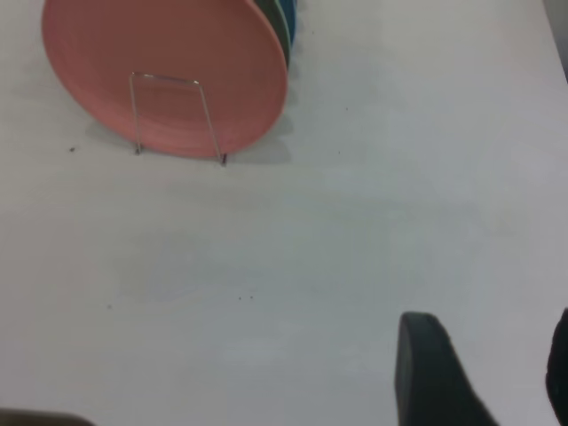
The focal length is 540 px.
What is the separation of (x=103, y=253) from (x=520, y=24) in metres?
0.543

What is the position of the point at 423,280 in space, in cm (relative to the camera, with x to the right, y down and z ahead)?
(12.4, 5.5, 47.0)

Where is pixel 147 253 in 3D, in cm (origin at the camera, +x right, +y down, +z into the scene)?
(-11.6, 3.1, 47.2)

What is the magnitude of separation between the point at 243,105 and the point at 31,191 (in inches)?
8.28

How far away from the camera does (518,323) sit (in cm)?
45.3

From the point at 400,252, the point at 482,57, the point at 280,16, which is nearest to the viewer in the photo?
the point at 280,16

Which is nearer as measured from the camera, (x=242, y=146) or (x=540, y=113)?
(x=242, y=146)

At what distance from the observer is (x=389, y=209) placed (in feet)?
1.663

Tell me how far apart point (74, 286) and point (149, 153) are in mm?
148

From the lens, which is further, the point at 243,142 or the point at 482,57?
the point at 482,57

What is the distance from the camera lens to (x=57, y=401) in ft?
1.329

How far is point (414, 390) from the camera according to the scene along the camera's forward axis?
0.305 ft

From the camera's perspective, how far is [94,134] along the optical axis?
0.538 m

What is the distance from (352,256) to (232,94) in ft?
0.588

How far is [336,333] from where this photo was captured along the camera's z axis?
0.441m

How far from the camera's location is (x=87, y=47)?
1.504ft

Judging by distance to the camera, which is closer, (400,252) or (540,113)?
(400,252)

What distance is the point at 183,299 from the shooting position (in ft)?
1.479

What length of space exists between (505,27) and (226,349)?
0.502 meters

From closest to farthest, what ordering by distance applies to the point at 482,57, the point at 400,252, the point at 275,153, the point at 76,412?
the point at 76,412, the point at 400,252, the point at 275,153, the point at 482,57

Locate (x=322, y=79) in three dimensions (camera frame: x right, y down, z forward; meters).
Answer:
(0.046, -0.151, 0.591)

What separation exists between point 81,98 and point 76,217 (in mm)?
108

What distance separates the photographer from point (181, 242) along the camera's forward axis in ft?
1.570
